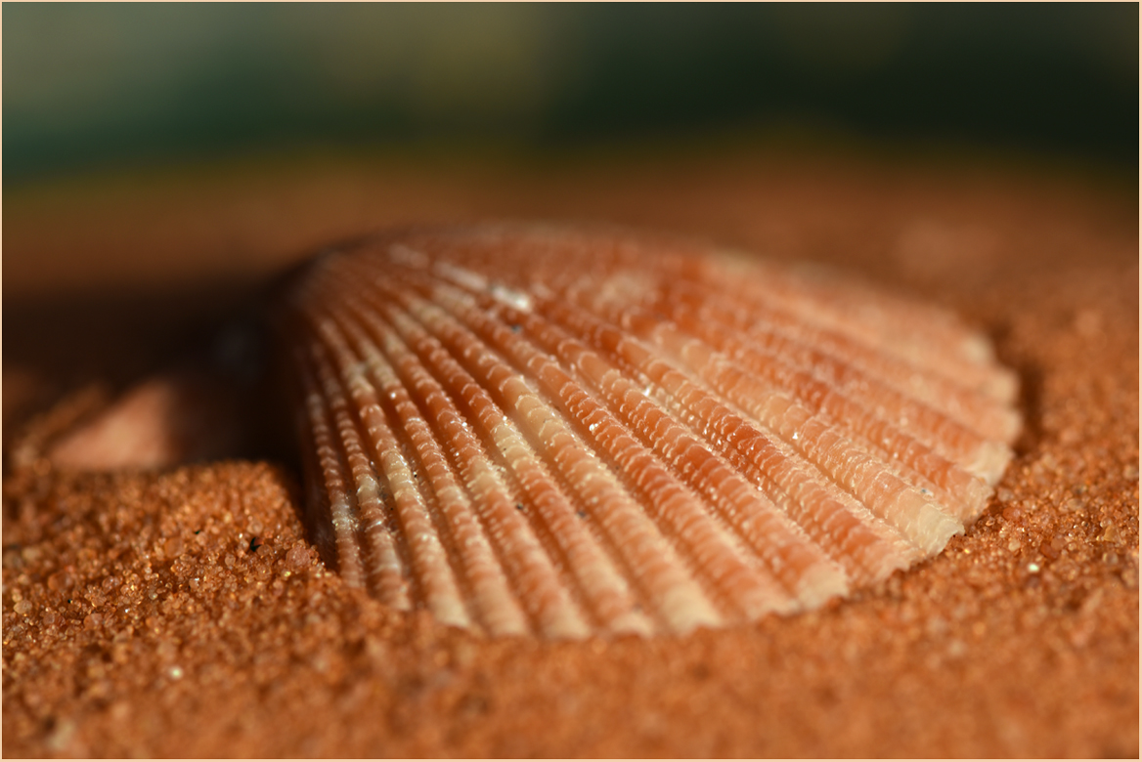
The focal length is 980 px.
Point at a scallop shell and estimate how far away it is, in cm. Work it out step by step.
Pixel: (625, 430)
Edges: (299, 407), (1007, 453)
Apparent size = √((1007 - 299)² + (453 - 407)²) = 709 px
Physical size ≈ 3.3 cm
Distance = focal length · physical size / apparent size = 980 · 3.3 / 709 = 4.6 cm
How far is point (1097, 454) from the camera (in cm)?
5.0
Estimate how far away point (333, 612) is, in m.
0.040
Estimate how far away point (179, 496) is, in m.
0.049
